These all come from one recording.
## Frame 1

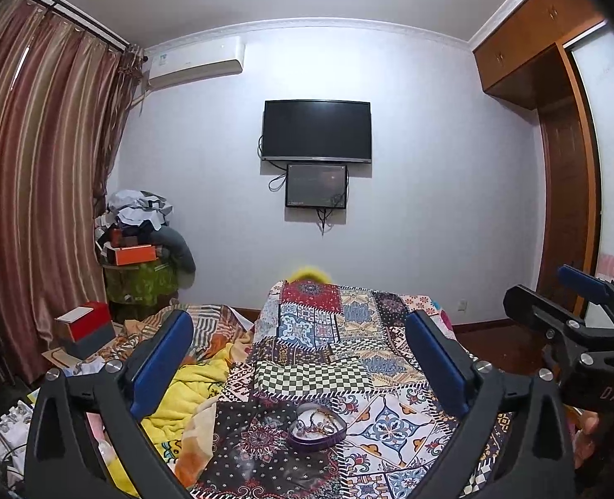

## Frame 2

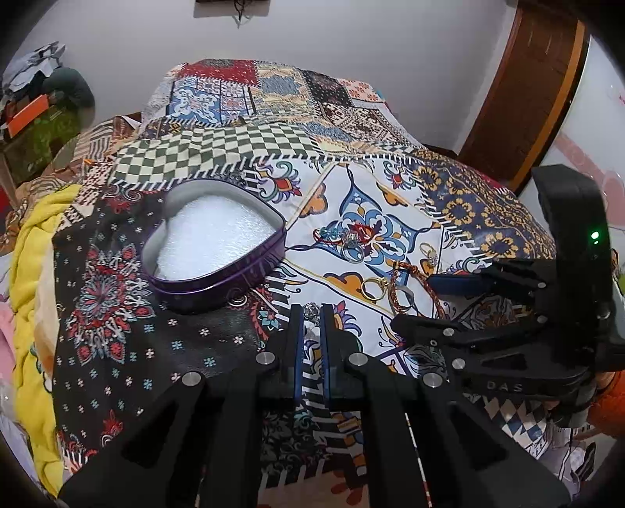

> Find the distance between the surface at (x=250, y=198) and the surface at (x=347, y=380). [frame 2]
0.5ft
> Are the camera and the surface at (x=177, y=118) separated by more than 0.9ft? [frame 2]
yes
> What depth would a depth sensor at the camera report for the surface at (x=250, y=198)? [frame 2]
0.6ft
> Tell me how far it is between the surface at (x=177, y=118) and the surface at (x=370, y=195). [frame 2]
1.4ft
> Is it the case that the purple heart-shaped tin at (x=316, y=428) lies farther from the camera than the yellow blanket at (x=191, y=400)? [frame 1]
no
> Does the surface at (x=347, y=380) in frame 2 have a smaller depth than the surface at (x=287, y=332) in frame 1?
yes
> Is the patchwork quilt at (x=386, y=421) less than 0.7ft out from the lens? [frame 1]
no
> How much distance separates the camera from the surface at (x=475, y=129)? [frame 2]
5.2ft
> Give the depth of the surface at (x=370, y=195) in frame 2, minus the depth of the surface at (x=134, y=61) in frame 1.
-3.8ft
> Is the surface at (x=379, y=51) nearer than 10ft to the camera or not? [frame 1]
yes
